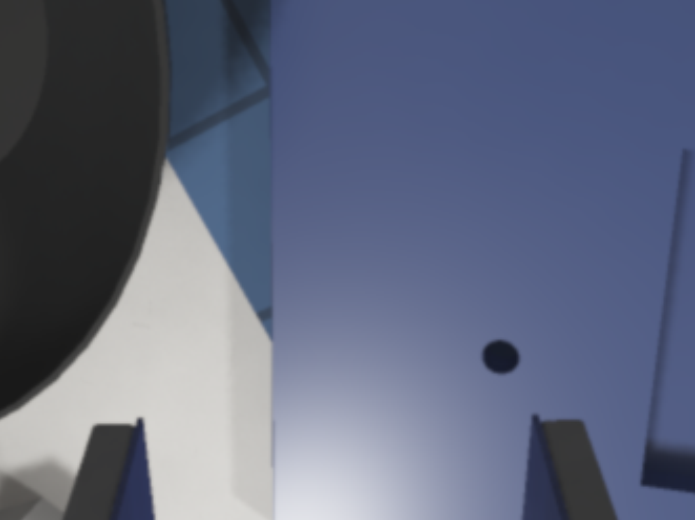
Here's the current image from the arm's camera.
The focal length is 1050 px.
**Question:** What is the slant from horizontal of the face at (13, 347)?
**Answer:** 49°.

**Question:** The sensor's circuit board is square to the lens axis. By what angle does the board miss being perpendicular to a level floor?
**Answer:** 66°.

